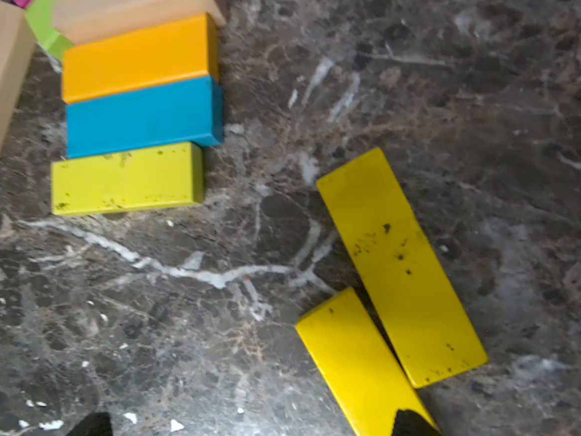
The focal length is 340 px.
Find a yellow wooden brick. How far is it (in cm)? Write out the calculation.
Pixel: (368, 384)
Opposite edges: (348, 420), (410, 384)
Span in pixels = √((410 − 348)² + (420 − 384)²) = 72 px
True span ≈ 3.0 cm
Depth = focal length × true span / span in pixels = 340 × 3.0 / 72 = 14.2 cm
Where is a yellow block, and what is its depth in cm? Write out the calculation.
Pixel: (425, 320)
Opposite edges: (366, 287), (434, 253)
Span in pixels = √((434 − 366)² + (287 − 253)²) = 76 px
True span ≈ 3.0 cm
Depth = focal length × true span / span in pixels = 340 × 3.0 / 76 = 13.4 cm
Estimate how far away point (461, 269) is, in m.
0.145
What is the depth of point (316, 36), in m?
0.167
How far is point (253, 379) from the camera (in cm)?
17.0
